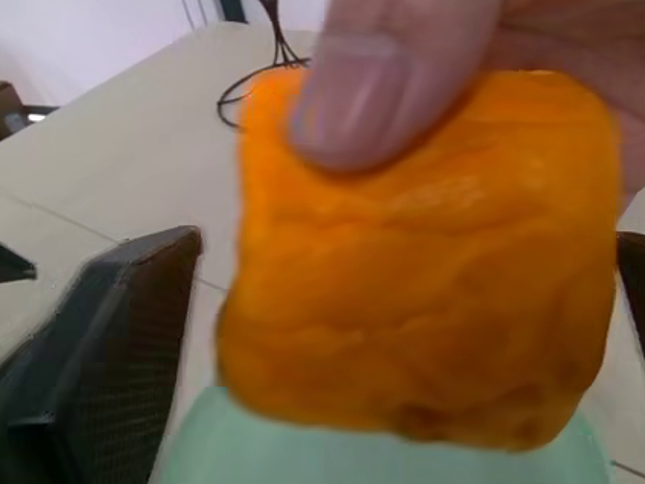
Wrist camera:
sensor-to-fruit @ column 425, row 262 distance:
8.0cm
sensor-to-point at column 536, row 379 distance:
8.7cm
sensor-to-point at column 598, row 452 distance:
25.8cm
sensor-to-point at column 443, row 262 distance:
8.0cm
sensor-to-point at column 101, row 95 distance:
73.4cm
sensor-to-point at column 556, row 227 distance:
8.0cm
range the fruit @ column 425, row 262 to the point at column 556, row 227:
1.8cm
camera-to-point at column 590, row 276 distance:
8.4cm
